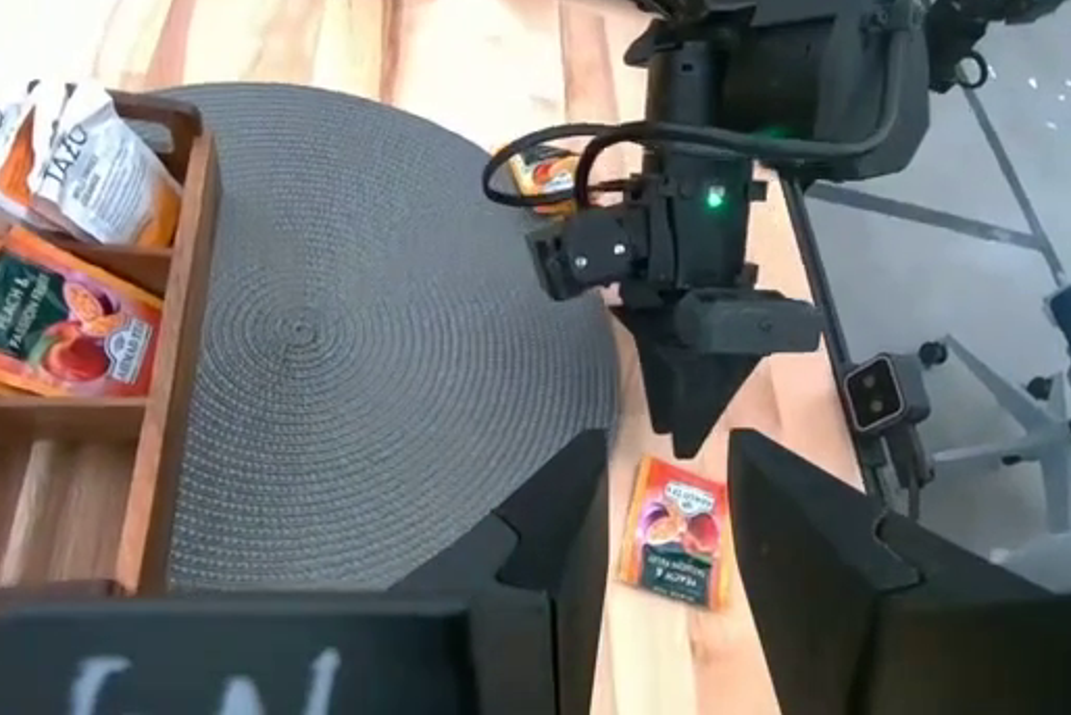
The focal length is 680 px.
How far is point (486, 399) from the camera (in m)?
0.391
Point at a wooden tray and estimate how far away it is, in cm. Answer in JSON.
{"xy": [55, 465], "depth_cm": 29.2}
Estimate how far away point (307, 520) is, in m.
0.325
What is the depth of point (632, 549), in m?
0.378
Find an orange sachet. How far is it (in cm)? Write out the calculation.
Location: (59, 332)
Endpoints: (36, 392), (99, 267)
Size in the image = √((99 − 36)² + (392 − 267)²) = 140 px
Actual size ≈ 6.2 cm
Distance = focal length × actual size ÷ size in the image = 680 × 6.2 ÷ 140 = 30.1 cm
